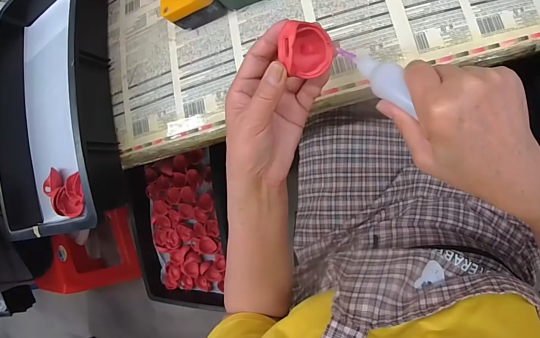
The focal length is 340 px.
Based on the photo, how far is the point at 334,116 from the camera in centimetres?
51.4

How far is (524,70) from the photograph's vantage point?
0.474m

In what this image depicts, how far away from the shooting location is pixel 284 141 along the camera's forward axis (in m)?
0.308

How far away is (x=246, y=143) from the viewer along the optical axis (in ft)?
0.921

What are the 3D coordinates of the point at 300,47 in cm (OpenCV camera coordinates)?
(2.5, -10.3, 27.5)

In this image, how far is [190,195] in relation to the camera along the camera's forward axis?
91.8cm

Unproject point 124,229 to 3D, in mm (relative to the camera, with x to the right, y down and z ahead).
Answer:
(-617, 270, 1318)

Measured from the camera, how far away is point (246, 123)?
0.275 metres

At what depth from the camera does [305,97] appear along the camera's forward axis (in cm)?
30.4

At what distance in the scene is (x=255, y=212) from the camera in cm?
32.8

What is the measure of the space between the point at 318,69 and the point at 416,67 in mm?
95

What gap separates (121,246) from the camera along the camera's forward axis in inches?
53.07

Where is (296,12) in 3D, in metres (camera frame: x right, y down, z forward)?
(0.027, -0.182, 0.365)
